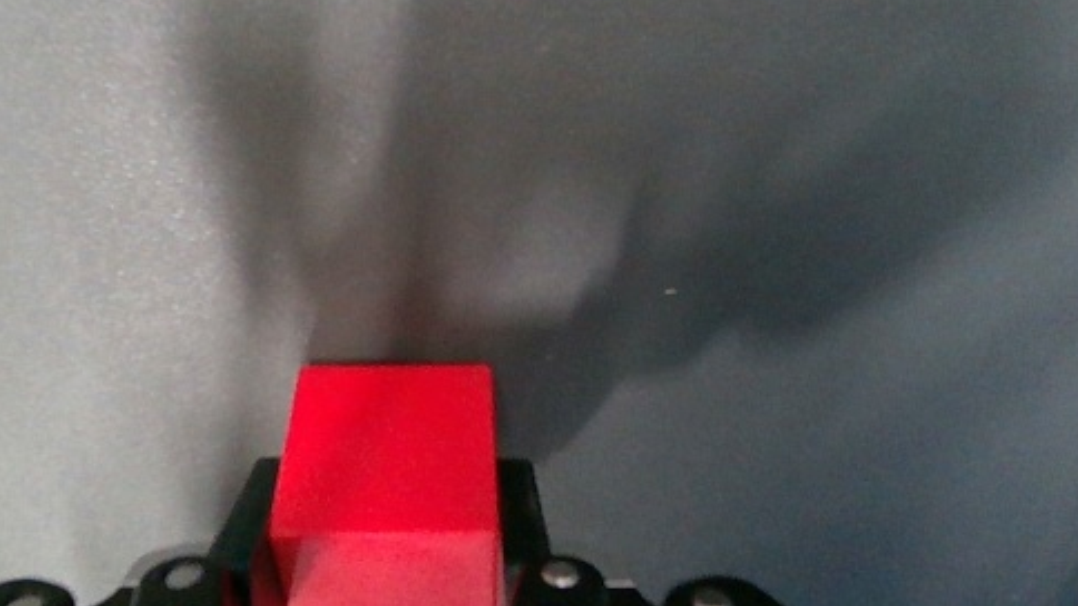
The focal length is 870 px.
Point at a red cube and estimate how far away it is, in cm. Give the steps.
Pixel: (388, 491)
Edges: (272, 506), (497, 506)
Span in the image = 497 - 272 = 225 px
True span: about 3.5 cm
Distance = focal length * true span / span in the image = 870 * 3.5 / 225 = 13.5 cm
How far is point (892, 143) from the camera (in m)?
0.137
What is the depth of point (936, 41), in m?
0.128
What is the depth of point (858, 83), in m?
0.132
